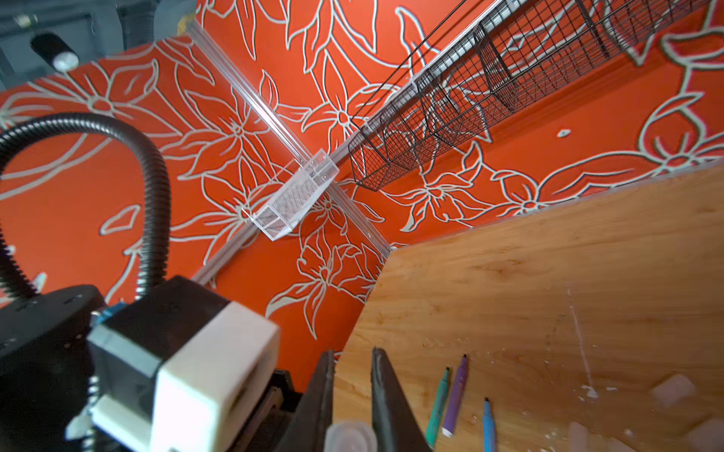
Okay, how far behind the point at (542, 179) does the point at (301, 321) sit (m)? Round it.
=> 0.17m.
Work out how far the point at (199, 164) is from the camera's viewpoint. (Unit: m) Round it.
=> 0.69m.
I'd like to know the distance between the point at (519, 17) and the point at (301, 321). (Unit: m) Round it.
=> 0.80m.
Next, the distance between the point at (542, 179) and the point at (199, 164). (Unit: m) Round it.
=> 0.86m.
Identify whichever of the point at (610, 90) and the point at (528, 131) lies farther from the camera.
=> The point at (528, 131).
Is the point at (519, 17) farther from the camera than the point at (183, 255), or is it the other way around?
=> The point at (183, 255).
